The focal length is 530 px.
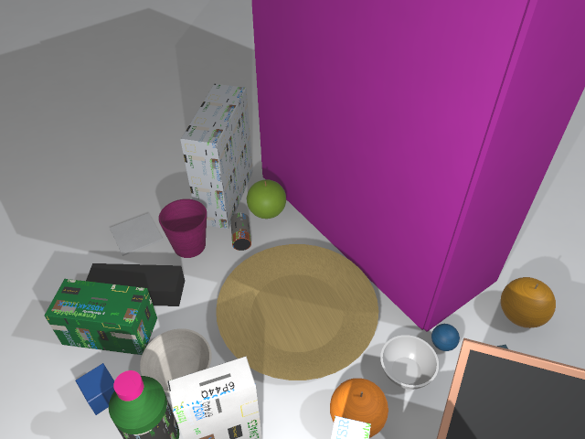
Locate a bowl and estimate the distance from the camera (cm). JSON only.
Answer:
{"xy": [409, 361], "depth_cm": 76.1}

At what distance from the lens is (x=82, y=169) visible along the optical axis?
3.495 feet

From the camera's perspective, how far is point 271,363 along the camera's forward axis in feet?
2.457

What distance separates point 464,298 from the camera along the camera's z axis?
0.814 m

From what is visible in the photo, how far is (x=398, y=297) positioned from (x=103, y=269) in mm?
467

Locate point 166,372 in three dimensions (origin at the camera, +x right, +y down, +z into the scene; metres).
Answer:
(-0.180, 0.219, 0.751)

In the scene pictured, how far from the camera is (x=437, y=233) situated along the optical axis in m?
0.668

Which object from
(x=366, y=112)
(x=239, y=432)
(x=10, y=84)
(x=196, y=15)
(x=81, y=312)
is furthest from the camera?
(x=196, y=15)

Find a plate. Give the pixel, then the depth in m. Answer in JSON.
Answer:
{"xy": [297, 312], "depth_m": 0.821}

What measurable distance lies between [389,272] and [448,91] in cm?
33.3

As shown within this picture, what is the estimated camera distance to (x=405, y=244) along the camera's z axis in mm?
738

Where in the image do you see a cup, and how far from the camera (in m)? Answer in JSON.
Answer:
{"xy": [185, 220], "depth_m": 0.918}

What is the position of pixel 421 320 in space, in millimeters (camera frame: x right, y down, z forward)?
(195, 152, 790)

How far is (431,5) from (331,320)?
1.557 feet

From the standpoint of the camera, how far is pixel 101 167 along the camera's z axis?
1.069 metres

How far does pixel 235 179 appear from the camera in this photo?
3.090 feet

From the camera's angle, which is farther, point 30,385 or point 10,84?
point 10,84

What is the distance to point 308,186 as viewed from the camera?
902 millimetres

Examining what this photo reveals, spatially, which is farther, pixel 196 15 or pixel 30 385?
pixel 196 15

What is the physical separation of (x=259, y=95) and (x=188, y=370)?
466mm
